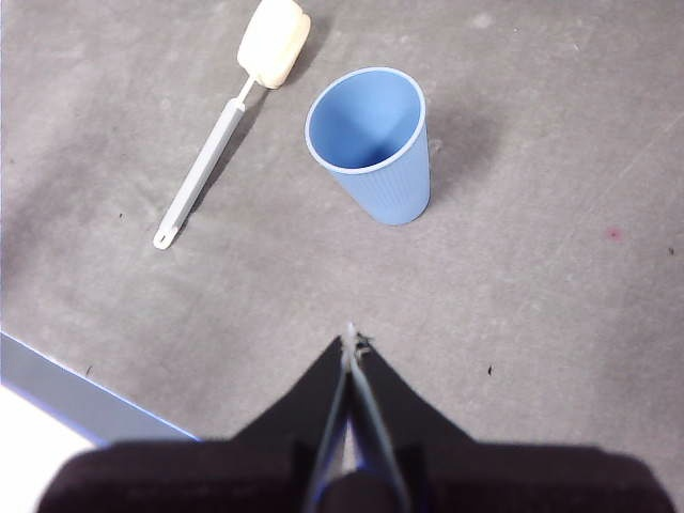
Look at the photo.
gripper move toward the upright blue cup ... 2.1 cm right, then 1.4 cm up, then 28.4 cm forward
